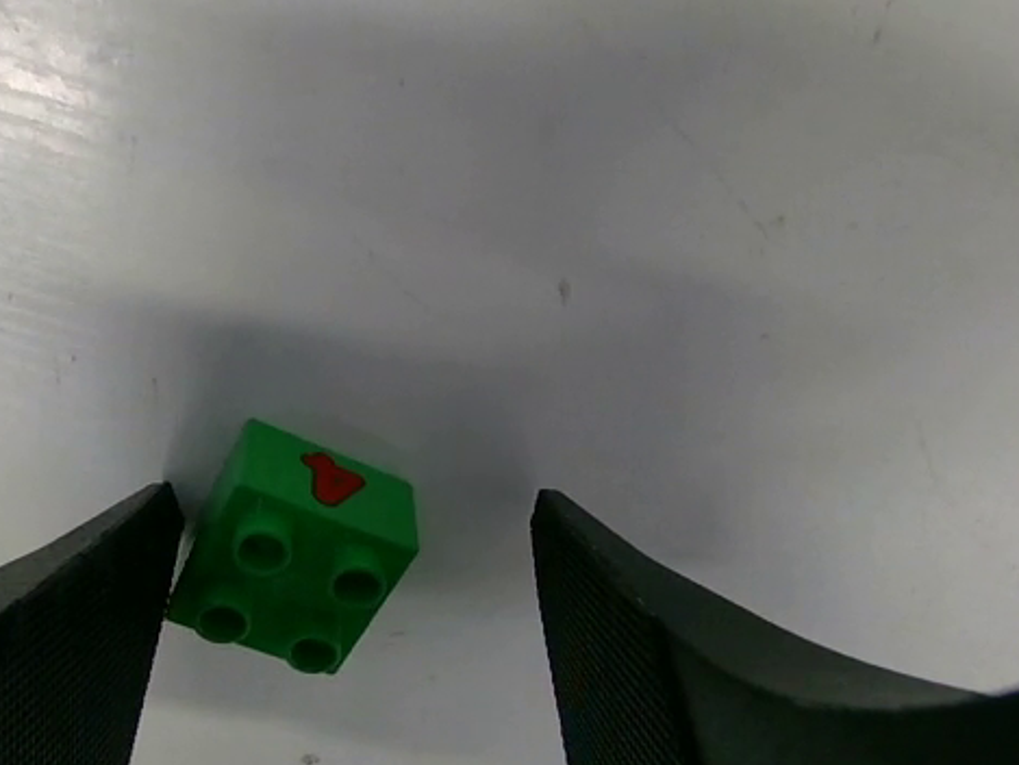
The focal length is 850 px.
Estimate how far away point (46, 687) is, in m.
0.096
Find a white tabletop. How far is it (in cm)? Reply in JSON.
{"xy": [561, 135], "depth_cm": 12.1}
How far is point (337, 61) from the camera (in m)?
0.115
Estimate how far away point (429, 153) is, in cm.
12.2
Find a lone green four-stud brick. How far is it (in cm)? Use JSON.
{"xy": [300, 546], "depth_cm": 13.1}
